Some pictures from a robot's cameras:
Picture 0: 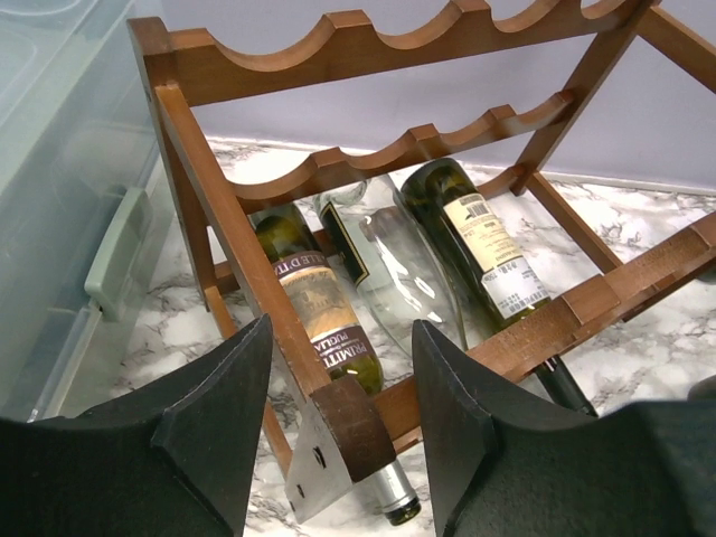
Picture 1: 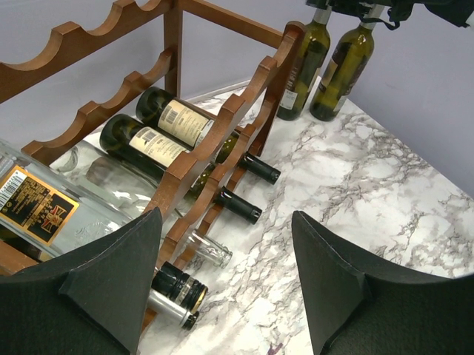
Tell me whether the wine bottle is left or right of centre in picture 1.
Left.
